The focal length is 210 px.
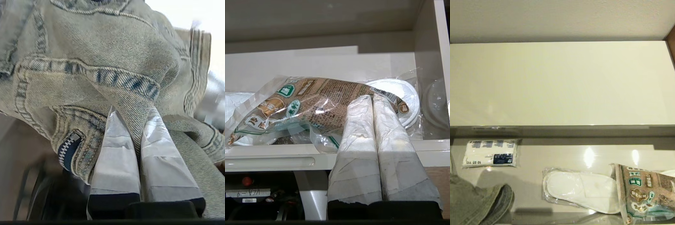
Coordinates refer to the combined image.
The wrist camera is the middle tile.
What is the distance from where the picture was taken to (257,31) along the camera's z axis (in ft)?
1.62

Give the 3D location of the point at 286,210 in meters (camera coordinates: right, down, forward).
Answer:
(-0.140, 0.272, 0.579)

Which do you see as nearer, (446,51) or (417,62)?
(446,51)

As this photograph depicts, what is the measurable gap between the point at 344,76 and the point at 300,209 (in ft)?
1.24

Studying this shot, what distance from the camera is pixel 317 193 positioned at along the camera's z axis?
0.57m

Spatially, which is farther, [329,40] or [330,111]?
[329,40]

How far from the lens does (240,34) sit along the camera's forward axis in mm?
506

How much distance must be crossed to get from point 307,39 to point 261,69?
13.2cm

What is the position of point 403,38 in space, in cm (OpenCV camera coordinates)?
(15.7, -17.6, 48.3)

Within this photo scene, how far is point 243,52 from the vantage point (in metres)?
0.53

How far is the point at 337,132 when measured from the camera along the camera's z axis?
31.5 cm

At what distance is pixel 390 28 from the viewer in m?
0.48

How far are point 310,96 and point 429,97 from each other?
0.22 m

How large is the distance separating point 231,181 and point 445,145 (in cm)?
58.1

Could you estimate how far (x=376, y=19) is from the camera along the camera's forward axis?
0.45 metres

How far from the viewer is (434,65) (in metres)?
0.34
